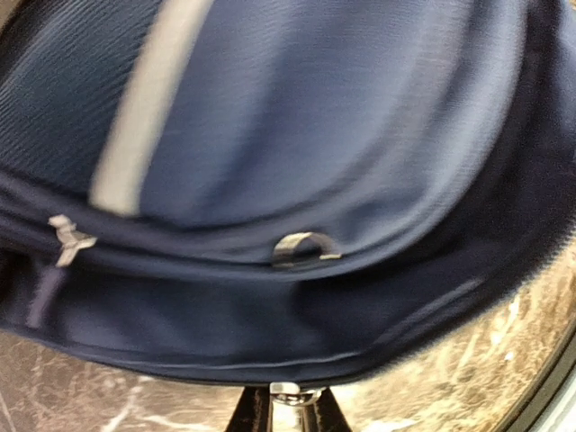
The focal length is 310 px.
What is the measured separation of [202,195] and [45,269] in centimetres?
6.2

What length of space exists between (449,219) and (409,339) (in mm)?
37

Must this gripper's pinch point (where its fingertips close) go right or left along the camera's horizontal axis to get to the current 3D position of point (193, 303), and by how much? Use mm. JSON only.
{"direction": "left", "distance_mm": 29}

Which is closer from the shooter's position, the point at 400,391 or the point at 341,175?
the point at 341,175

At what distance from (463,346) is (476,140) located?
0.125 m

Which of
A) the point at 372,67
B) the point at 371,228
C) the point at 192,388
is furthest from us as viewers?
the point at 192,388

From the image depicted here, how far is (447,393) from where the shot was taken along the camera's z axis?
0.453ft

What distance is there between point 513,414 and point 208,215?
0.237 metres

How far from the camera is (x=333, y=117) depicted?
61mm

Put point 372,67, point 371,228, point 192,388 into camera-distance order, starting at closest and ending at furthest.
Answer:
point 372,67, point 371,228, point 192,388

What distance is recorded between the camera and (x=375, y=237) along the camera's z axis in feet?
0.260

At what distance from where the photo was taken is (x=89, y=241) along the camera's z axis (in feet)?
0.243

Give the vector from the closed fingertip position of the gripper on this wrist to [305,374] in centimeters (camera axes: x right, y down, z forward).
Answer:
(0.5, -0.9, -1.3)

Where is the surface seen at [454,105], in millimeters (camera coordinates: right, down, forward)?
(43, -27, 64)

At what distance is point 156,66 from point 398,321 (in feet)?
0.286

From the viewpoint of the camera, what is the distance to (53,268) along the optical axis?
3.07 inches

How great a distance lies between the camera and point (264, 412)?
66 millimetres

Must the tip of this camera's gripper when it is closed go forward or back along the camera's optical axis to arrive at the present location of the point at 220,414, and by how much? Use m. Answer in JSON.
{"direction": "forward", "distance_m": 0.038}

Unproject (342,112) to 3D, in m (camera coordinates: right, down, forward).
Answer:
(0.013, -0.022, 0.060)

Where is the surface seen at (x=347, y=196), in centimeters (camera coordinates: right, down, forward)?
(1.6, -0.5, 7.2)

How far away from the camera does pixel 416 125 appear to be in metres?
0.064

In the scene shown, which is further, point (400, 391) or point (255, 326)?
point (400, 391)

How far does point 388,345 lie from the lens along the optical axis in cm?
7.9

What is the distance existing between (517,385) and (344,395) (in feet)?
0.425

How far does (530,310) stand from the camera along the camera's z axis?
14.3cm

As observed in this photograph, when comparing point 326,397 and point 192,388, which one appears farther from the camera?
point 192,388

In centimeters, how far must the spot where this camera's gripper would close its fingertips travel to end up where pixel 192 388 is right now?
6.5
